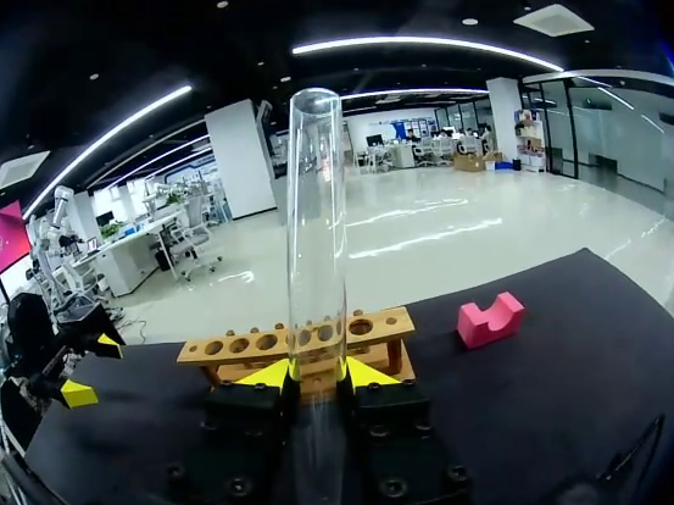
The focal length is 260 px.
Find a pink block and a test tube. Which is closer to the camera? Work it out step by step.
Pink block: pixel (480, 327), depth ≈ 24.6 cm
Test tube: pixel (315, 162), depth ≈ 9.2 cm
Depths: 9.2 < 24.6
Closer to the camera: test tube
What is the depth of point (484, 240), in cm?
225.9
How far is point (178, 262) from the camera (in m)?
3.187
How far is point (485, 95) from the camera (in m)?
4.541
